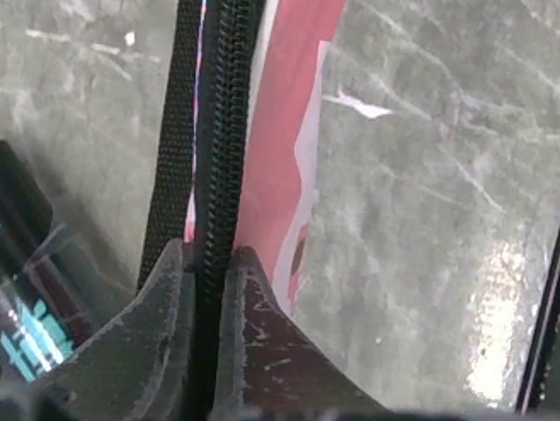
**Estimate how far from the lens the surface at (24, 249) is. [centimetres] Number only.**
35.9

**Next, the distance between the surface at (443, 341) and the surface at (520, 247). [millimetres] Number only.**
66

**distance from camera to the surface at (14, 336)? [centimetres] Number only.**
35.5

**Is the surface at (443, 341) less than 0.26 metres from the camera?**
no

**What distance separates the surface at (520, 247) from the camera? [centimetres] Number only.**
40.8

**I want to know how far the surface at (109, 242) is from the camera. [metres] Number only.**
0.416

